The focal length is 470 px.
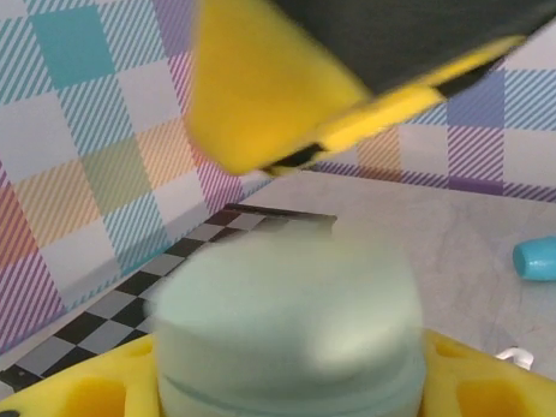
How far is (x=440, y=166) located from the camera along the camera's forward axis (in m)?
0.796

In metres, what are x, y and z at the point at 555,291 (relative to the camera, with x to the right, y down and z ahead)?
(0.280, 0.084, 0.471)

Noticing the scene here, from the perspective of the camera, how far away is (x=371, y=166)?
2.909ft

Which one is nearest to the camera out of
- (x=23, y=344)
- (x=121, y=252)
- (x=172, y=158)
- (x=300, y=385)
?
(x=300, y=385)

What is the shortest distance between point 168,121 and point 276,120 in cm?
66.4

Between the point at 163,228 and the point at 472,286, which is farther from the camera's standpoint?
the point at 163,228

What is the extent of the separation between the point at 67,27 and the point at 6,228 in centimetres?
25.5

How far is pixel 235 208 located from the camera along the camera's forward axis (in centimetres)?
68.5

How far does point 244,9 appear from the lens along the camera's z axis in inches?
2.79

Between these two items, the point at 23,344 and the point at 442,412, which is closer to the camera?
the point at 442,412

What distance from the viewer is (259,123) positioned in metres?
0.082

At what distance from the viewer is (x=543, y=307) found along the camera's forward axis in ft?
1.493

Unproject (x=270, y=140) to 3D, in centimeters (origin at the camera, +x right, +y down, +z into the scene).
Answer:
(-0.1, -1.2, 8.3)

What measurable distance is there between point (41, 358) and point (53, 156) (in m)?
0.250

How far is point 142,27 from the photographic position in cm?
65.3

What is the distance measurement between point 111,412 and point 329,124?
2.18 inches

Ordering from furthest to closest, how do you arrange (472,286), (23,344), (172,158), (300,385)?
(172,158)
(23,344)
(472,286)
(300,385)

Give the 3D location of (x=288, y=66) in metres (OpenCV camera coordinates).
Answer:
(0.002, -0.022, 0.071)

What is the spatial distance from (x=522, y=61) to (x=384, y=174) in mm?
310

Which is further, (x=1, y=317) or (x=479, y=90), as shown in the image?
(x=479, y=90)

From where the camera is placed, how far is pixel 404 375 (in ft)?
0.208

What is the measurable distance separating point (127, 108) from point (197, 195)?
7.27 inches

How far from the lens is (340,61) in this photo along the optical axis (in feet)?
0.227
